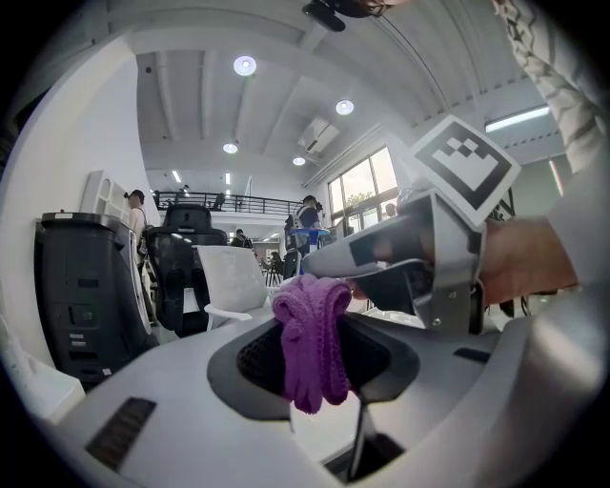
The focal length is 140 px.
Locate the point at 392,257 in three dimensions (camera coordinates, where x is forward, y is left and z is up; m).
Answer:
(0.092, -0.059, -0.010)

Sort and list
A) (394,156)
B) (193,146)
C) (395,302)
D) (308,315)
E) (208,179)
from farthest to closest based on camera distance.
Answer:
(208,179) > (193,146) > (394,156) > (395,302) > (308,315)

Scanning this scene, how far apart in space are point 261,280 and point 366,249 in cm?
101.3

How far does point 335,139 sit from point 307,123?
1293 millimetres

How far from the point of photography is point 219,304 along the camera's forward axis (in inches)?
25.00

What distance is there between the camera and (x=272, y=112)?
399.5cm

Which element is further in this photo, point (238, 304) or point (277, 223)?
point (277, 223)

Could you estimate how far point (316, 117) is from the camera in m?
3.77

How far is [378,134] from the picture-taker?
3.79 metres

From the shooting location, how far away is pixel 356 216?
212.34 inches

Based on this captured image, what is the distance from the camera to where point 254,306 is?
3.009 ft

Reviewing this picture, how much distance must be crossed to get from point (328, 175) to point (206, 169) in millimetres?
5307

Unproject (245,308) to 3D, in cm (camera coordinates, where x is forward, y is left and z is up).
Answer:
(84.3, 39.7, -42.3)

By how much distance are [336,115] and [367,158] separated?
189.1 centimetres

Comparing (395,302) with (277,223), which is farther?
(277,223)

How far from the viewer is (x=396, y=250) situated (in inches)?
3.53

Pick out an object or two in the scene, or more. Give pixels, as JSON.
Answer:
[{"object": "purple knitted cloth", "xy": [313, 340]}]

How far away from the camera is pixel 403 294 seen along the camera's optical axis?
11.7 centimetres
